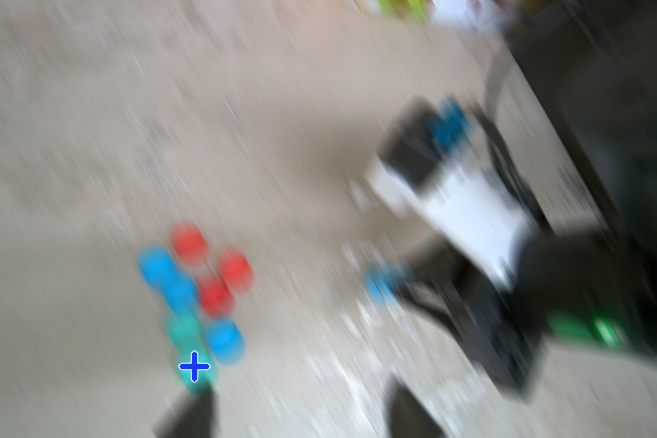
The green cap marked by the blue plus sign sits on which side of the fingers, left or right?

To line up with the green cap marked by the blue plus sign, the gripper must shift left.

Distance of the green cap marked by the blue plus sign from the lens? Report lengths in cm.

The distance between the lens and the green cap marked by the blue plus sign is 22.1 centimetres.

